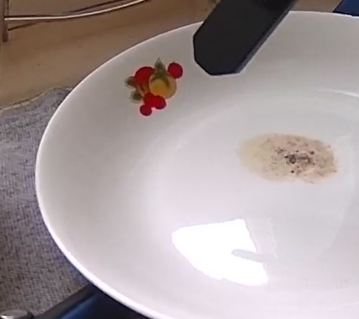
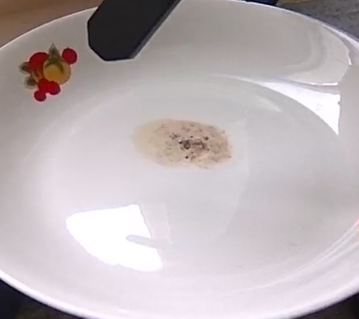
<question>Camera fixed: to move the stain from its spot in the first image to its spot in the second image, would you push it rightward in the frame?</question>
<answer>no</answer>
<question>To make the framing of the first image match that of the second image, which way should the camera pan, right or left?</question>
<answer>right</answer>
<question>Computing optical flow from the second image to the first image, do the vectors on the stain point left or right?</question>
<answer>right</answer>
